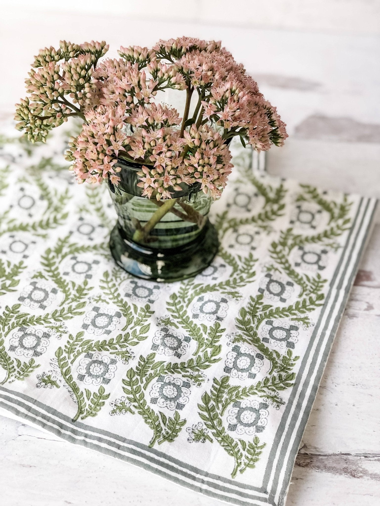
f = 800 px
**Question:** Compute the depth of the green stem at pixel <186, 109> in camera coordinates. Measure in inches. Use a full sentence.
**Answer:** The green stem at pixel <186, 109> lies at roughly 23.7 in from the camera.

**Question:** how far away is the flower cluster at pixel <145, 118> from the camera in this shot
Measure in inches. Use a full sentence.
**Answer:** The camera sees the flower cluster at pixel <145, 118> at a depth of 22.1 in.

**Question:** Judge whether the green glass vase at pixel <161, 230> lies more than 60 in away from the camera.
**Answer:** No.

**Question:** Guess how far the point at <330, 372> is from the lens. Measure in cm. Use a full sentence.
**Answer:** The estimated depth of the point at <330, 372> from the camera is 64.4 cm.

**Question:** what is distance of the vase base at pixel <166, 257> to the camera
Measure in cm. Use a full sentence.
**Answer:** The vase base at pixel <166, 257> is at a depth of 68.8 cm.

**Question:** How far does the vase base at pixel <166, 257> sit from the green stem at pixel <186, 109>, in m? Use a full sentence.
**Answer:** Measured point to point, the green stem at pixel <186, 109> and the vase base at pixel <166, 257> are 0.143 m apart.

